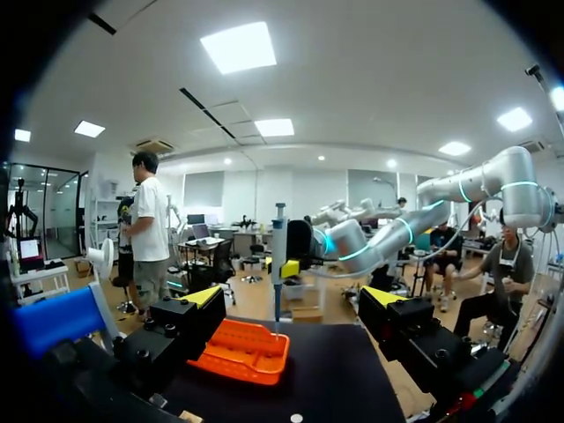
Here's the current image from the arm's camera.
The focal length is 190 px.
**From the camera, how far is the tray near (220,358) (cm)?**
30

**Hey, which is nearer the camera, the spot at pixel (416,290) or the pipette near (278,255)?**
pipette near (278,255)

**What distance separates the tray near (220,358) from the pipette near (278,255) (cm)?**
27

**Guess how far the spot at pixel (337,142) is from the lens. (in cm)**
353

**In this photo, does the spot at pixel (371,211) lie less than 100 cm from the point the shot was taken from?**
no

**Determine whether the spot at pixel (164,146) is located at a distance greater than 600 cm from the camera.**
no

